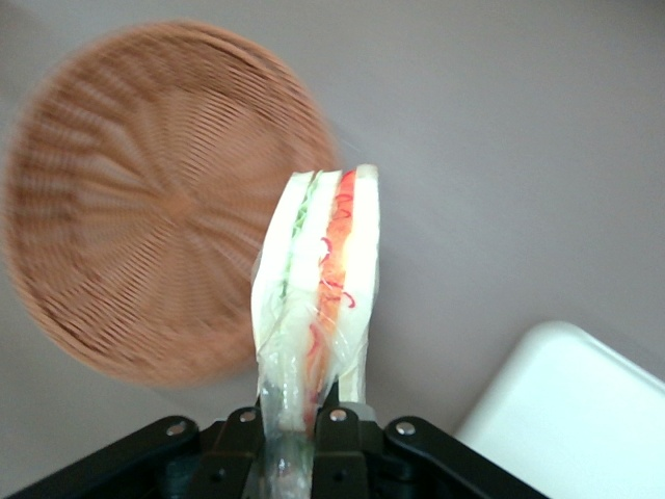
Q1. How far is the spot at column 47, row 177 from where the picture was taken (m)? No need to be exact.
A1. 0.36 m

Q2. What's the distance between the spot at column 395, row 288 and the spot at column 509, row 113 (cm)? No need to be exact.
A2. 18 cm

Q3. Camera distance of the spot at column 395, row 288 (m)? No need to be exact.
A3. 0.35 m

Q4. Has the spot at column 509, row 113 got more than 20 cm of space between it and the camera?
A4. Yes

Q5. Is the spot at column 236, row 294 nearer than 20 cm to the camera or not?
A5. No

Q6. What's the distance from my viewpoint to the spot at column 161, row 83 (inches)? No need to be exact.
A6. 14 in

